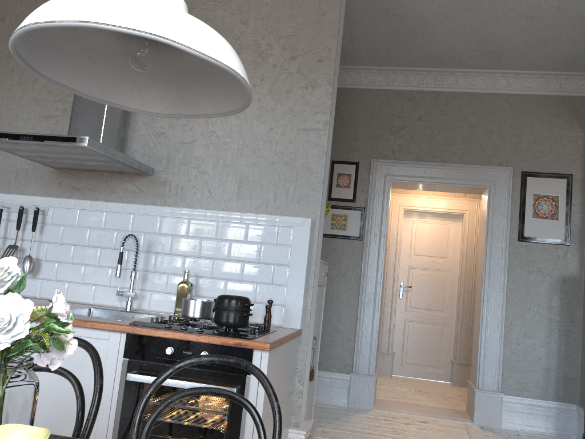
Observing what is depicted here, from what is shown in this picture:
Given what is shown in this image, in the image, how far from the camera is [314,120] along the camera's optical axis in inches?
125

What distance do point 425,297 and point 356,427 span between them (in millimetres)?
2946

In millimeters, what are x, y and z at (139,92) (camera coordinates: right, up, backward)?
(-350, 253, -1010)

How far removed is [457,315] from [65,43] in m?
6.26

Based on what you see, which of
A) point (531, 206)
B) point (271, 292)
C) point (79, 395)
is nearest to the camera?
point (79, 395)

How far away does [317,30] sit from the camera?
325cm

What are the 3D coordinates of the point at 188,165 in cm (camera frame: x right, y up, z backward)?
(-81, 35, -327)

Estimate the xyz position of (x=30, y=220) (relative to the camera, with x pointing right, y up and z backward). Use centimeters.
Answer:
(-188, -1, -335)

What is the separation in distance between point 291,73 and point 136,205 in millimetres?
1305

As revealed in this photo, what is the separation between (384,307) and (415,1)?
13.0ft

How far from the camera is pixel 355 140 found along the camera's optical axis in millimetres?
5144

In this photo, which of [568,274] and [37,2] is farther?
[568,274]

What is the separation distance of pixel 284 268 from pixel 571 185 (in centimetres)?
316

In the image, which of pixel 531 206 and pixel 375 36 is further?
pixel 531 206

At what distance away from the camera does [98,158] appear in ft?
9.48

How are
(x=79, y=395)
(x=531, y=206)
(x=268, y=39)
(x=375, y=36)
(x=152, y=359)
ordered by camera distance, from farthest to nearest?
(x=531, y=206)
(x=375, y=36)
(x=268, y=39)
(x=152, y=359)
(x=79, y=395)

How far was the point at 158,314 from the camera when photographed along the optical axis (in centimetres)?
300

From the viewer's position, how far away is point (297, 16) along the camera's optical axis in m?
3.28

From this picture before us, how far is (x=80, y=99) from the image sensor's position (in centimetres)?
318

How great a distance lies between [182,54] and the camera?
94 cm

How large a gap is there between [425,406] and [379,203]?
2.06 meters

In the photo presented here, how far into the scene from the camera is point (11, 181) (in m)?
3.46

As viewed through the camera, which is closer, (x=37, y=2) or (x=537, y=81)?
(x=37, y=2)
